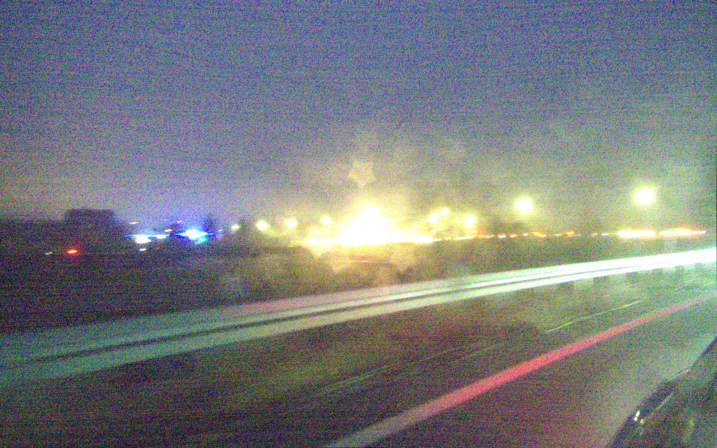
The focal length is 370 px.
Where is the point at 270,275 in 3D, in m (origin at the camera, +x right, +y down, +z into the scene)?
(-12.28, 7.86, 54.56)

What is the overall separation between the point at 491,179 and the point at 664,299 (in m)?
72.3

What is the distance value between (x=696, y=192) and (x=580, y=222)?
41.2 meters

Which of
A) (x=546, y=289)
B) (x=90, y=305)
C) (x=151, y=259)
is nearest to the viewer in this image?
(x=546, y=289)

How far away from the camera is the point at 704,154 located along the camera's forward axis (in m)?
35.3

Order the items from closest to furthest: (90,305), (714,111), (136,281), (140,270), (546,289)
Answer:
(546,289)
(90,305)
(714,111)
(136,281)
(140,270)

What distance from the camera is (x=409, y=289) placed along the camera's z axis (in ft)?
156

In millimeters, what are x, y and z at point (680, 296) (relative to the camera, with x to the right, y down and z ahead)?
(6580, 1481, 7461)

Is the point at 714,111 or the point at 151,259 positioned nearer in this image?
the point at 714,111

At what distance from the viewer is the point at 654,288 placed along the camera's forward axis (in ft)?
26.6

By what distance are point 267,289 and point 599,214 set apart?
65.3 metres

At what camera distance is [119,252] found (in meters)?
77.5

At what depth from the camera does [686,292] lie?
7.78 metres

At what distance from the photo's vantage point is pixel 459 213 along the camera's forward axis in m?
78.9

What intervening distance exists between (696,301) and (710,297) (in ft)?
2.47

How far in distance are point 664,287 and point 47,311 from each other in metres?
37.6

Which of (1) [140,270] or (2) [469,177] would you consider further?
(2) [469,177]

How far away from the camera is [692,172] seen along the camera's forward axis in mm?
34646

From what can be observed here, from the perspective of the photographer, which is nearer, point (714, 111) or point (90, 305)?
point (90, 305)

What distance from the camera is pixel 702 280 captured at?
920 cm

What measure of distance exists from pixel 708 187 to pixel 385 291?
29518 millimetres

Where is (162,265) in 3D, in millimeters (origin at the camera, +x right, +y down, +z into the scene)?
(-35541, 8214, 68961)

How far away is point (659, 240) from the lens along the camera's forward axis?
246 ft
